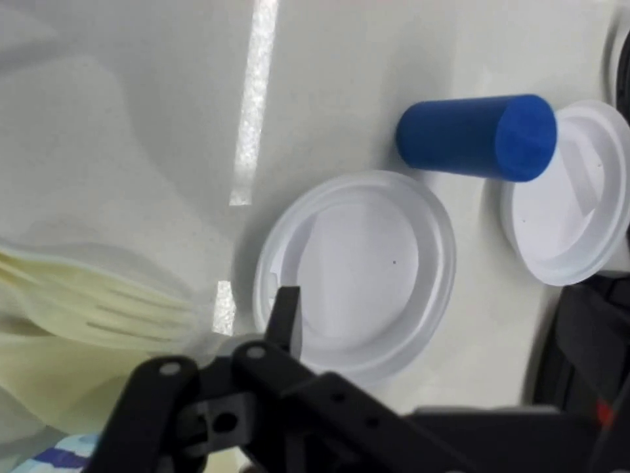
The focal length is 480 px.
**Question:** Which of pixel (433, 61) and pixel (37, 196) is at the front, depth-wise? Reply in plain English.
**Answer:** Between pixel (433, 61) and pixel (37, 196), the one that comes first in depth is pixel (37, 196).

**Question:** Can you tell me whether pixel (487, 76) or pixel (209, 190) is closer to the camera? Reply in plain English.
**Answer:** Comparing pixel (487, 76) with pixel (209, 190), the nearer to the camera is pixel (209, 190).

**Question:** Depth to pixel (482, 53), please. (Unit: meters) Reply in plain English.
**Answer:** The distance between the lens and pixel (482, 53) is 0.22 metres.

**Question:** Estimate the camera's range to pixel (113, 37). (Unit: meters) Reply in plain English.
**Answer:** Pixel (113, 37) is at a depth of 0.16 metres.

